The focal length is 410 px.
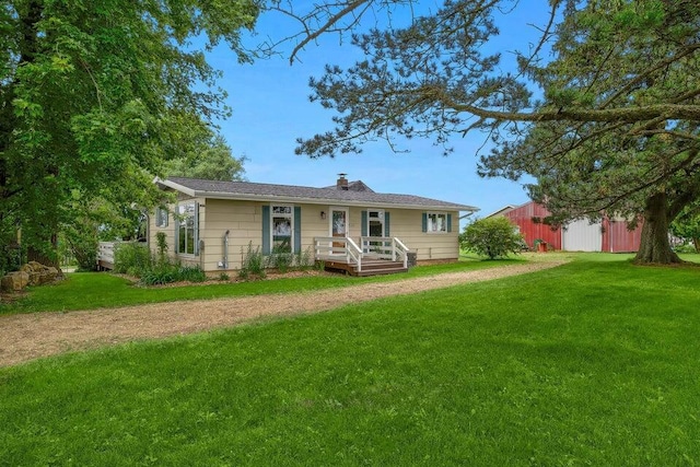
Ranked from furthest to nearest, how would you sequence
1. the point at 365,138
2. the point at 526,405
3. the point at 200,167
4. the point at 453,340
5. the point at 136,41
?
the point at 200,167 → the point at 136,41 → the point at 365,138 → the point at 453,340 → the point at 526,405

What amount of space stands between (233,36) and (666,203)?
1447cm

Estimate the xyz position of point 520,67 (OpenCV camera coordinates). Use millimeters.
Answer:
(2270, -2219, 5438)

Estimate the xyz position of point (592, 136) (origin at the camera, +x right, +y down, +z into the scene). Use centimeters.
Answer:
(322, -129, 541)

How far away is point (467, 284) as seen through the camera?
9.82 meters

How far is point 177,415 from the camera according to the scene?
296 centimetres

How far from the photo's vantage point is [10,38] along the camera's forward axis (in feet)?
22.9

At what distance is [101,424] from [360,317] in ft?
12.0

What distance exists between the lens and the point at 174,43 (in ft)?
38.0

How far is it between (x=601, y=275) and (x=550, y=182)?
284 centimetres

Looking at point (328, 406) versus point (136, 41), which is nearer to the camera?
point (328, 406)

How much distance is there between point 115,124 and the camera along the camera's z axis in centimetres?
553

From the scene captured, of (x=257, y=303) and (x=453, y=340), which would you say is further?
(x=257, y=303)

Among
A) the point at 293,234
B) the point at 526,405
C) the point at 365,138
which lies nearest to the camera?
the point at 526,405

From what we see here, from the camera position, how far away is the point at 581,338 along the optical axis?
4.73m

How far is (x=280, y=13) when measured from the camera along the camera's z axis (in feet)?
15.4

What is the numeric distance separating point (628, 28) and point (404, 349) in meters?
3.98

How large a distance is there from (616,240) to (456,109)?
24.3m

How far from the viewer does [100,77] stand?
5.91 meters

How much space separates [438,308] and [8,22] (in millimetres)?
8414

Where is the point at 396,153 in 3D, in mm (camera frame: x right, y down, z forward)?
(645, -1108, 5652)

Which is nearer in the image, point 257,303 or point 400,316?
point 400,316

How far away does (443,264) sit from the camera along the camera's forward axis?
16578mm
